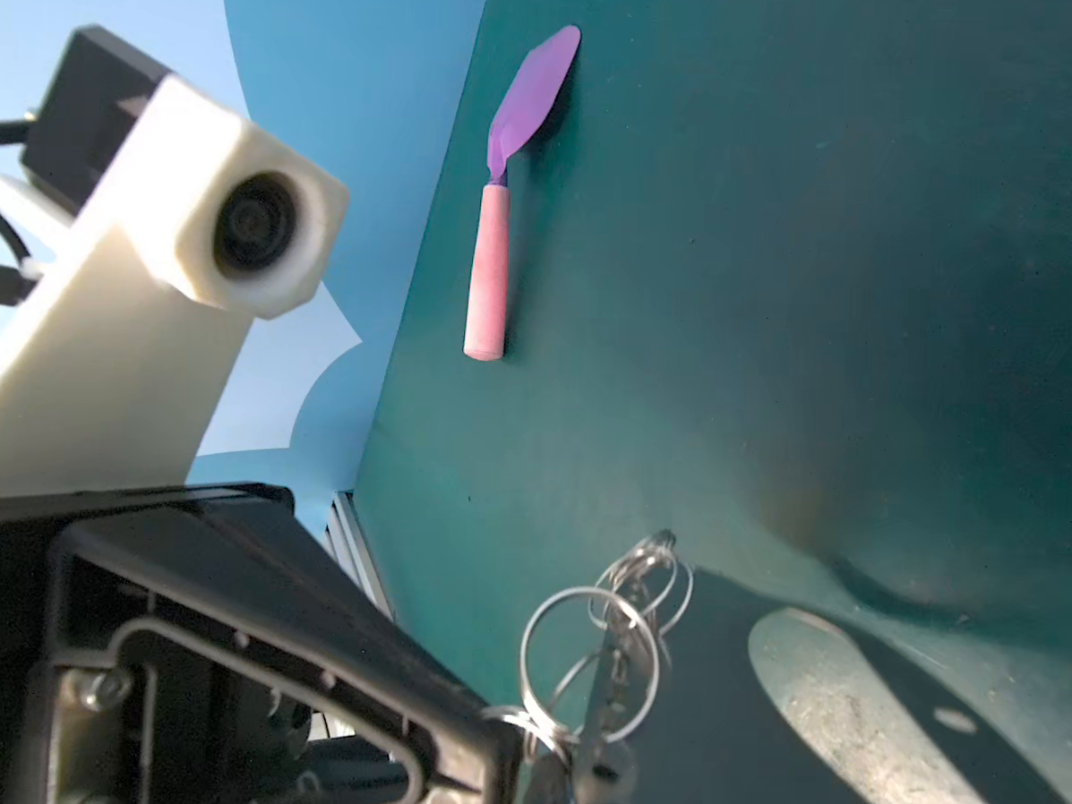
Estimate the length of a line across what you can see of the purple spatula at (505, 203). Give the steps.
Real span ~ 20.0 cm
Edges: (468, 355), (545, 41)
Span in pixels = sqrt((545 - 468)**2 + (355 - 41)**2) = 323 px
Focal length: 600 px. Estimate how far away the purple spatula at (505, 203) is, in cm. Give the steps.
Distance = focal length * real span / span in pixels = 600 * 20.0 / 323 = 37.2 cm
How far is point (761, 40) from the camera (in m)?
0.251
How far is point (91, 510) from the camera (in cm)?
10.0
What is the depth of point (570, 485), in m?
0.318
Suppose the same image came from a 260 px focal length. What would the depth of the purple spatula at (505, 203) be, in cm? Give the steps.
Distance = focal length * real span / span in pixels = 260 * 20.0 / 323 = 16.1 cm
